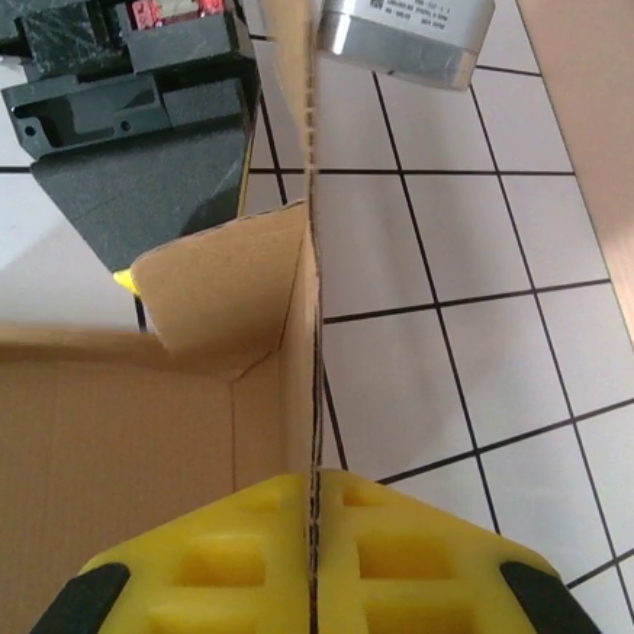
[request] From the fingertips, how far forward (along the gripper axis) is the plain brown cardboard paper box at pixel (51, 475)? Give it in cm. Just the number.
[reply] 12
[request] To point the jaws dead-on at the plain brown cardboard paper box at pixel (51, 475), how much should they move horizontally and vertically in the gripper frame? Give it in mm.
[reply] 113 left / 115 down
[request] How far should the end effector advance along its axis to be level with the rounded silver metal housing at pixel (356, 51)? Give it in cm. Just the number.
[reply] 9
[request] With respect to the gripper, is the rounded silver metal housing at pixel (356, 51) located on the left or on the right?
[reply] right
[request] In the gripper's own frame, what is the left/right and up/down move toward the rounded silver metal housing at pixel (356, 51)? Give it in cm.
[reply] 1 right / 6 up
